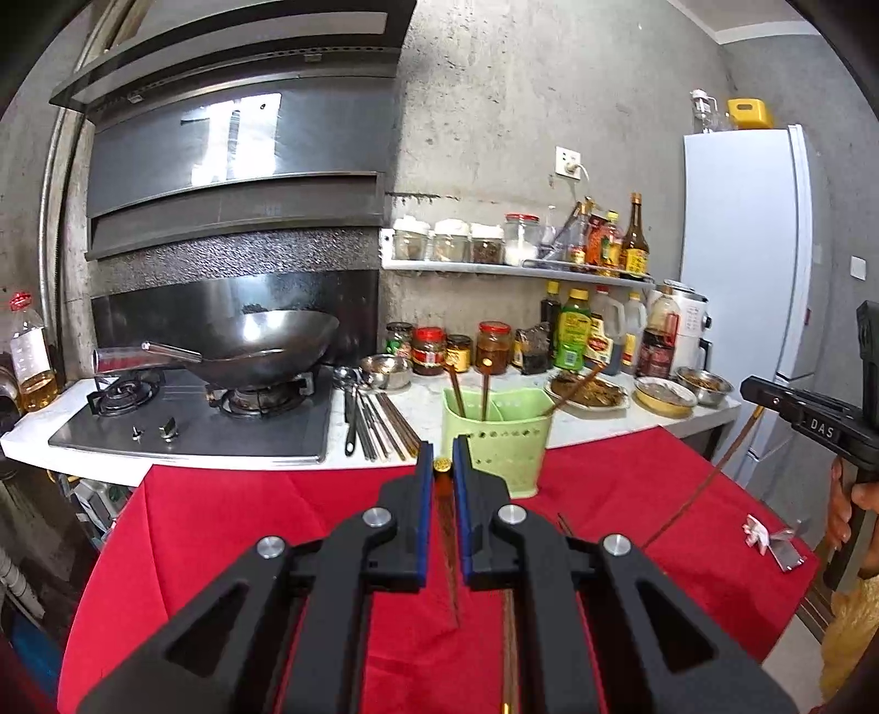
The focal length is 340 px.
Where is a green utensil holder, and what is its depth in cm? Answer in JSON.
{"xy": [503, 440], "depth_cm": 40.9}
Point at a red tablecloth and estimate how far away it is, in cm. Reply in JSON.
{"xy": [231, 528], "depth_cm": 33.5}
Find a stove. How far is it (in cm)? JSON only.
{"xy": [193, 434], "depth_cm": 50.0}
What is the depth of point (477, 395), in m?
0.470
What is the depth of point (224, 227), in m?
0.643
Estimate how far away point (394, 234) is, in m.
0.712
